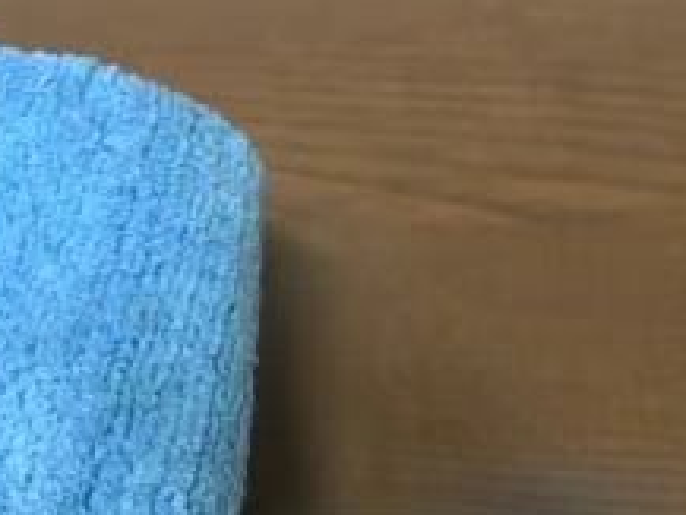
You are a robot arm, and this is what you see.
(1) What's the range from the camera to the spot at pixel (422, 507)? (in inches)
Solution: around 9.6 in
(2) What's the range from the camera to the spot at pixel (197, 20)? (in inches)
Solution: around 15.5 in
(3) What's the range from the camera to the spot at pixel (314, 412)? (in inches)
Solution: around 10.4 in
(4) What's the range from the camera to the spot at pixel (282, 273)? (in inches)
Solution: around 11.8 in
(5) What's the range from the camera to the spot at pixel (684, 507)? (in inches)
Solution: around 9.6 in
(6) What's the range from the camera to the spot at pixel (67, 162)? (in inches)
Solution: around 7.5 in
